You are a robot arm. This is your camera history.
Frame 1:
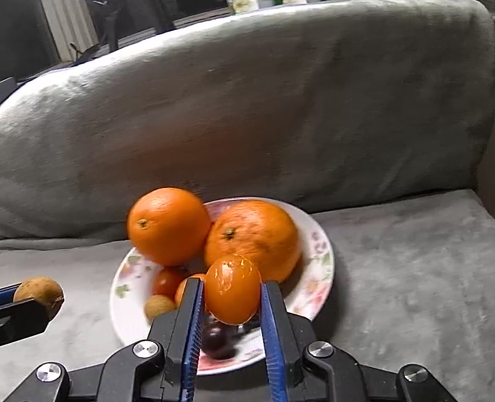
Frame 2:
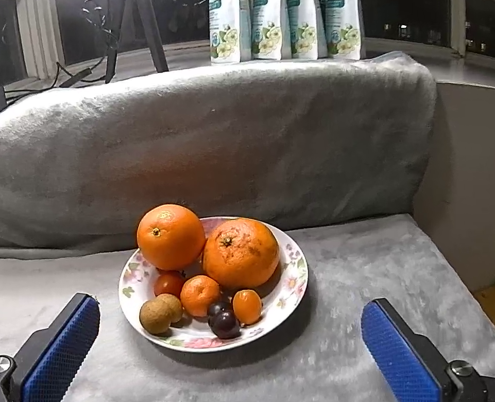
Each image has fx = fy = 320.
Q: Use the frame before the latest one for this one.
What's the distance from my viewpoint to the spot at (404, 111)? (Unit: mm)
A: approximately 246 mm
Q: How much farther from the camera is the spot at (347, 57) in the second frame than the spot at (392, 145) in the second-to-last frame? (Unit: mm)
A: 195 mm
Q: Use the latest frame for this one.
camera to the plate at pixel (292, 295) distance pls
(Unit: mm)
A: approximately 265 mm
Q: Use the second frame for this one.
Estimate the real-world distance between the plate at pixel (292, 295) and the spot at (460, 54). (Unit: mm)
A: approximately 1336 mm
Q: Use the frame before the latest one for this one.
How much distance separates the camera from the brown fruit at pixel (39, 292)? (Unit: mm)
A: approximately 133 mm
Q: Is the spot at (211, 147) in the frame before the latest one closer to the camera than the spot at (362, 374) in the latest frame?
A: no
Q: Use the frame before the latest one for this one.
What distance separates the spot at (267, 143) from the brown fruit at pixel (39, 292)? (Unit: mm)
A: approximately 214 mm
